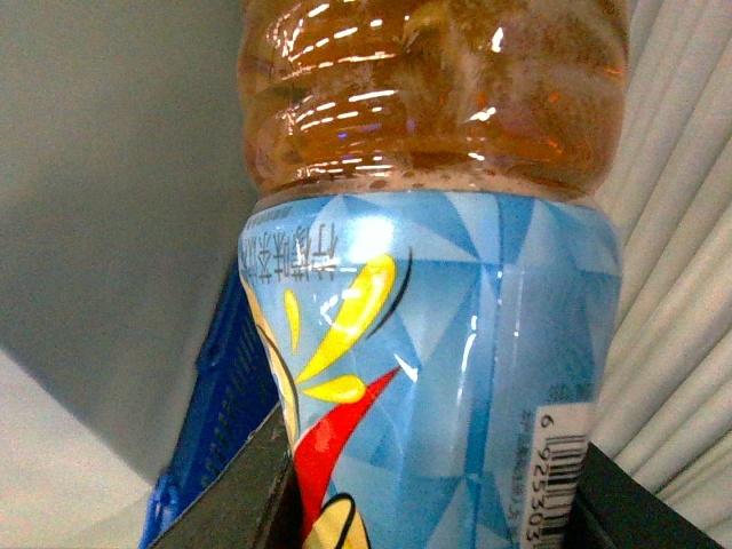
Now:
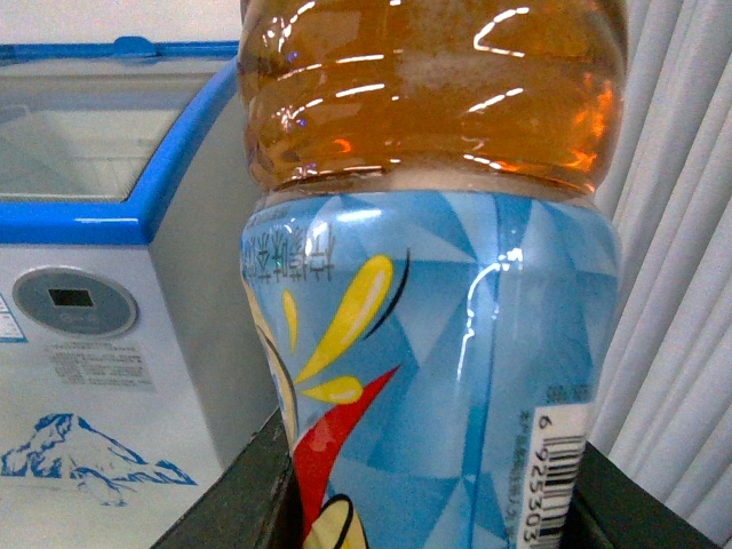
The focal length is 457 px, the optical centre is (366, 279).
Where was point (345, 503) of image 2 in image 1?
moved
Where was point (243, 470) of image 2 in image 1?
on the gripper
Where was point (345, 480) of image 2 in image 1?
moved
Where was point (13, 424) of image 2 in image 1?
out of view
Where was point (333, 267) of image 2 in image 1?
moved
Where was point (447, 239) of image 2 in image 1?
moved
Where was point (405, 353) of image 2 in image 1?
moved
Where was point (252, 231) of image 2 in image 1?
moved
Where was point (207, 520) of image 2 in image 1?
on the gripper
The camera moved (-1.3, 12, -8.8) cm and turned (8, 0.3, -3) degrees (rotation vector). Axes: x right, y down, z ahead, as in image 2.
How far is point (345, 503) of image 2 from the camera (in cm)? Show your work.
Match in image 1: it moved, so can't triangulate
Depth by eye ~ 6.3 cm
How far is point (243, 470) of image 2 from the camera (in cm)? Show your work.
Match in image 1: it moves with the camera, so can't triangulate
Depth by eye ~ 6.8 cm
